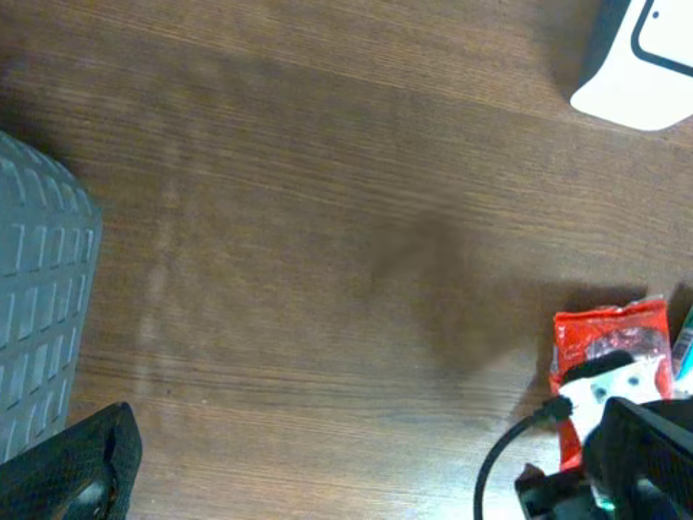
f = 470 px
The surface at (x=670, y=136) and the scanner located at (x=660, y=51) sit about 4.0 in from each other.
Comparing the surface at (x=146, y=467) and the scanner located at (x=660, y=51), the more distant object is the surface at (x=146, y=467).
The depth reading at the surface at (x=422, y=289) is 15.5 in.
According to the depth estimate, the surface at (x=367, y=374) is 15.5 in from the camera.
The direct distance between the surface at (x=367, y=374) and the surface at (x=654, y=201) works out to 11.6 in.
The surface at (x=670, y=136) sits 15.6 in from the camera.
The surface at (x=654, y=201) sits 15.6 in from the camera.
